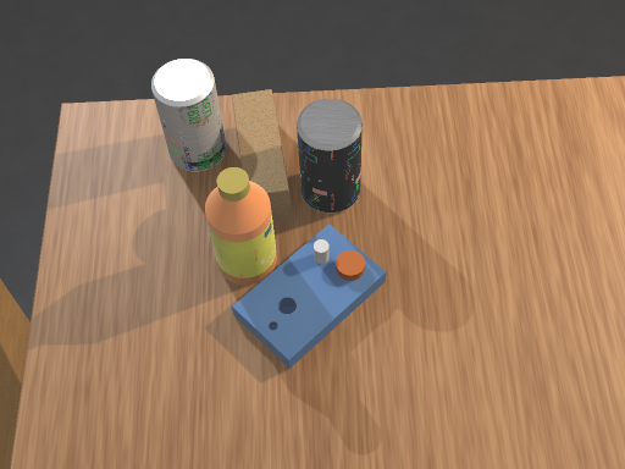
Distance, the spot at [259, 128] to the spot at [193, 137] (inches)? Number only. 3
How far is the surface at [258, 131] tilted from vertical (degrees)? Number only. 90
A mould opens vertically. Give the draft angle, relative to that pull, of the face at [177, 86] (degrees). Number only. 90
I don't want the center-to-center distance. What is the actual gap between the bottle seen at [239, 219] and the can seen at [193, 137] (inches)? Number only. 4
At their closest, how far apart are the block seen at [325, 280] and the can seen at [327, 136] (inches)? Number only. 1
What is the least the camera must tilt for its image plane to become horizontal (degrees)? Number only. 32
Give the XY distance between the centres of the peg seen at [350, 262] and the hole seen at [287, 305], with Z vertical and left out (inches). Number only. 3
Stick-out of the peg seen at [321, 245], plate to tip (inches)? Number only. 1
